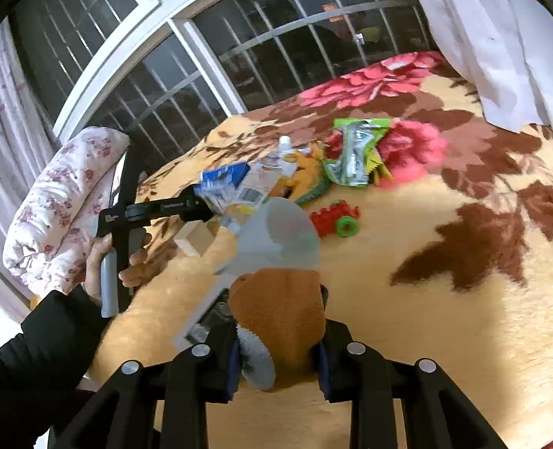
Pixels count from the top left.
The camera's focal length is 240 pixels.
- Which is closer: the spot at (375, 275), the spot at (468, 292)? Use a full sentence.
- Of the spot at (375, 275) and the spot at (468, 292), the lower depth value goes to the spot at (468, 292).
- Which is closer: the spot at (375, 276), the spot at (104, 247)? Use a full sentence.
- Of the spot at (375, 276) and the spot at (104, 247), the lower depth value goes to the spot at (375, 276).
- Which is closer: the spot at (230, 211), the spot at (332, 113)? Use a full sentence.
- Of the spot at (230, 211) and the spot at (332, 113), the lower depth value goes to the spot at (230, 211).
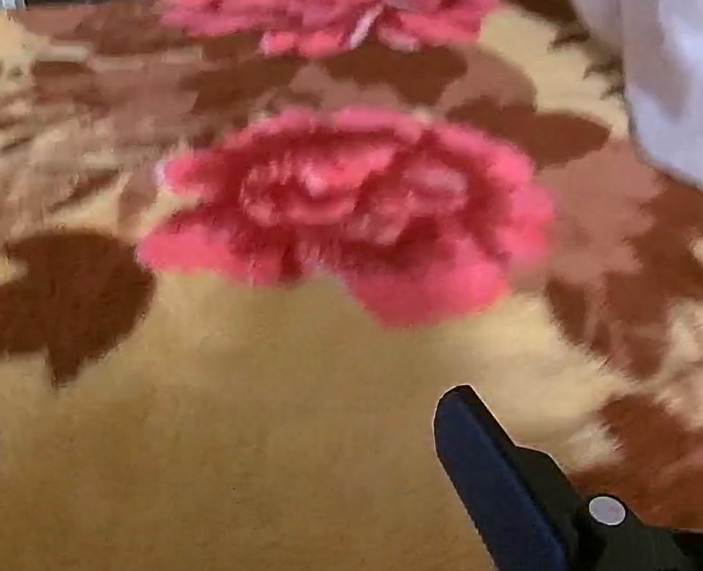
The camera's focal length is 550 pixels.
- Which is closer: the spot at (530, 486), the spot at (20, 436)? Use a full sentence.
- Of the spot at (530, 486) and the spot at (20, 436), the lower depth value goes to the spot at (530, 486).
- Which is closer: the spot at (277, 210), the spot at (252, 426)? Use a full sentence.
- Of the spot at (277, 210) and the spot at (252, 426), the lower depth value goes to the spot at (252, 426).
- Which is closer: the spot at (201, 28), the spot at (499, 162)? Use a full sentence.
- Of the spot at (201, 28) and the spot at (499, 162), the lower depth value goes to the spot at (499, 162).
